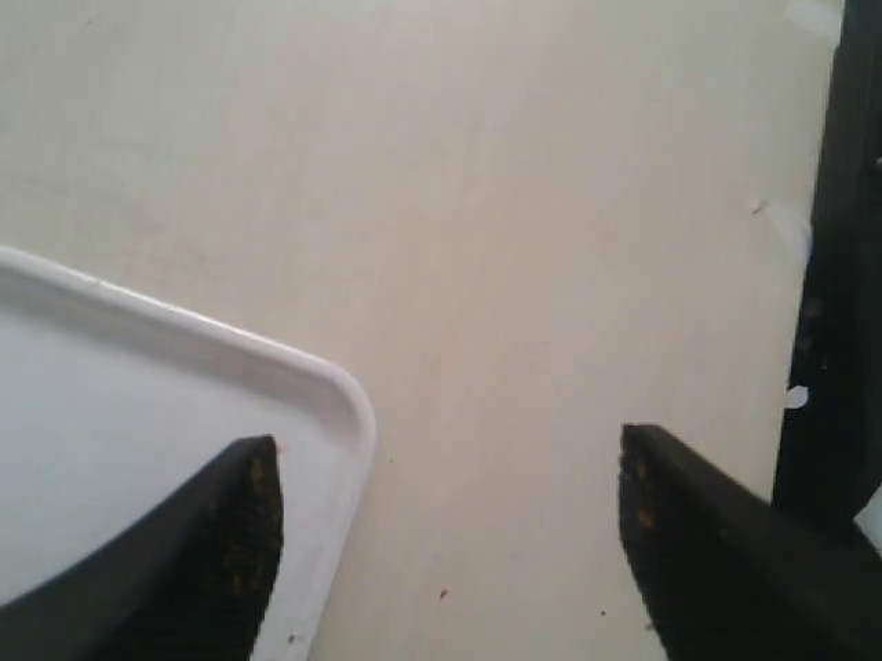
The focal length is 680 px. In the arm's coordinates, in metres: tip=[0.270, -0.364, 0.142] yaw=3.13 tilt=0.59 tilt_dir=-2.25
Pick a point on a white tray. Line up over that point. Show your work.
White tray: pixel (127, 389)
Spot straight below the gripper: (288, 416)
Gap right in the picture: about -0.056 m
Gap up in the picture: about 0.011 m
Picture right, in the arm's axes = (cos(yaw), sin(yaw)) = (cos(3.13), sin(3.13)) = (-1.000, 0.012)
Picture up, in the arm's axes = (-sin(yaw), cos(yaw)) = (-0.012, -1.000)
Move = gap right * picture right + gap up * picture up = -0.056 * (-1.000, 0.012) + 0.011 * (-0.012, -1.000) = (0.056, -0.012) m
Goal = tip + move = (0.270, -0.364) + (0.056, -0.012) = (0.326, -0.376) m
Length of the move = sqrt(0.056^2 + (-0.012)^2) = 0.057 m
Lined up to begin with (within 0.02 m)? 0.057 >= 0.02, so no
